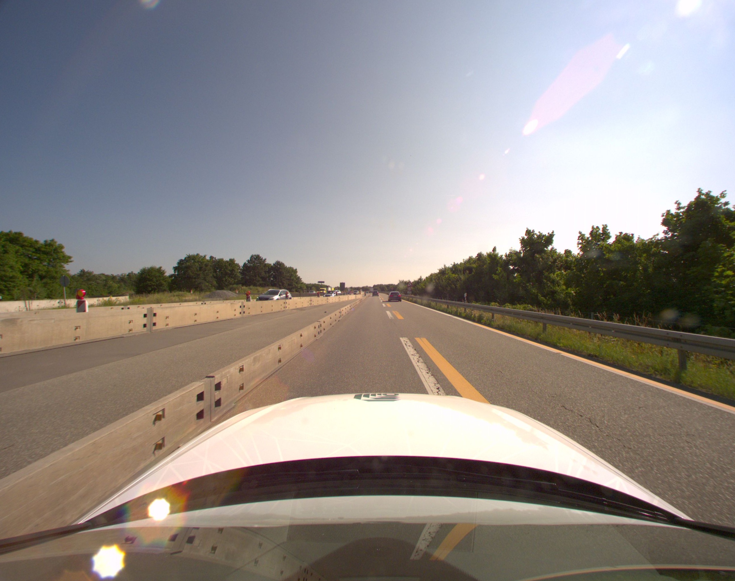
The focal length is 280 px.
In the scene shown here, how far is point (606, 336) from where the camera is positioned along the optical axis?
717cm

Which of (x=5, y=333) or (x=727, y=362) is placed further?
(x=5, y=333)

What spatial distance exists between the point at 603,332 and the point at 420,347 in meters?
4.30

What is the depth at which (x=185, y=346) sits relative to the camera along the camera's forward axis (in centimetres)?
757

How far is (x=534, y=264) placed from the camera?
2094 centimetres

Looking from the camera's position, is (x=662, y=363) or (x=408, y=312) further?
(x=408, y=312)

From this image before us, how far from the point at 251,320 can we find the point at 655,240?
1809 centimetres

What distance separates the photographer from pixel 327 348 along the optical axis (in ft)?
23.9

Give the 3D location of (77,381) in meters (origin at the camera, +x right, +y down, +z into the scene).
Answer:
(-4.96, 1.54, 4.62)

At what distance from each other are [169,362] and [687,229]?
17061 millimetres

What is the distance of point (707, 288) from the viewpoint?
759 centimetres

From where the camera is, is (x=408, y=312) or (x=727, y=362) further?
(x=408, y=312)

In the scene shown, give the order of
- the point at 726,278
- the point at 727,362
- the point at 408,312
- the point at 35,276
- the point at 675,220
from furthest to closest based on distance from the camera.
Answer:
the point at 35,276 → the point at 408,312 → the point at 675,220 → the point at 726,278 → the point at 727,362

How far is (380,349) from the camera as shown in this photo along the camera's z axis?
23.0 feet

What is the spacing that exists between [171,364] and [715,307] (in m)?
13.4

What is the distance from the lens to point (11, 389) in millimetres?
4260

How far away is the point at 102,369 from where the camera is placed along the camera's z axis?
17.5 feet

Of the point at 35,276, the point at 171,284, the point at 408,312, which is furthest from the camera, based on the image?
the point at 171,284

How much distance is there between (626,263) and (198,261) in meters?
85.5

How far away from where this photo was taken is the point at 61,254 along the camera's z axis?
159 ft

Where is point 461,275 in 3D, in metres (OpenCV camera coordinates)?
(10.44, -1.54, 32.18)

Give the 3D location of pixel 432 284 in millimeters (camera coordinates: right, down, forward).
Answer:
(10131, -751, 46595)

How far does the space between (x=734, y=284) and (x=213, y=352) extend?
14.2 meters
